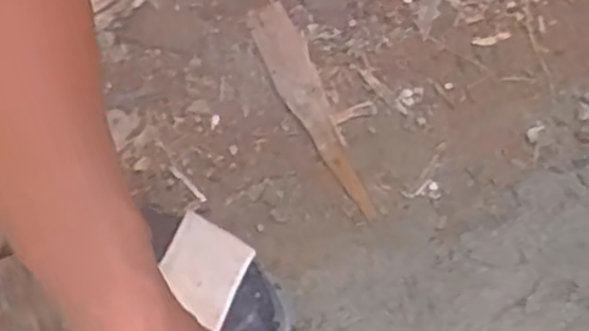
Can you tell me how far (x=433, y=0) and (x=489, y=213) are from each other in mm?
279

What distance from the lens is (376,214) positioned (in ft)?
2.660

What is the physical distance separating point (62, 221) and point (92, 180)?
2.2cm

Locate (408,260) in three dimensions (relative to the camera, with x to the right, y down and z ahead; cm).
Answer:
(10.9, 9.0, 77.7)

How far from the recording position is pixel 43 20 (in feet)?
1.078

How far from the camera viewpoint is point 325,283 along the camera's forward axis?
775mm

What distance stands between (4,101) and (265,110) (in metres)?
0.568

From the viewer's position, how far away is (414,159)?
2.787ft

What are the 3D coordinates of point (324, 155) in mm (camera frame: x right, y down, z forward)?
(32, -11, 849)

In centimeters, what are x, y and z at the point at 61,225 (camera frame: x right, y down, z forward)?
(-9.6, 2.4, 35.0)

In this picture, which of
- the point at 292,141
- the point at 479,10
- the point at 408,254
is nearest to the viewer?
the point at 408,254

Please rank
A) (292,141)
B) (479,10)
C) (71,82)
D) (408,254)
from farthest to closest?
1. (479,10)
2. (292,141)
3. (408,254)
4. (71,82)

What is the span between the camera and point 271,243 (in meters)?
0.789

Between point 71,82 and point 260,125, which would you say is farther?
point 260,125

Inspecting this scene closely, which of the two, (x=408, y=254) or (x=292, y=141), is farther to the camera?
(x=292, y=141)

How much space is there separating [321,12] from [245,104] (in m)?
0.149

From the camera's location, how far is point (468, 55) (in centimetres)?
94.0

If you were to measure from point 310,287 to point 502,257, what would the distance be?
0.628ft

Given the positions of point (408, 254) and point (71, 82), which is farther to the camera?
point (408, 254)

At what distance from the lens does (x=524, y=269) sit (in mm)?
783

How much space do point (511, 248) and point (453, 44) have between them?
263mm

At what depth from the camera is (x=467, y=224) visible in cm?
81.7

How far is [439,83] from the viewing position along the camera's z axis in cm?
91.0
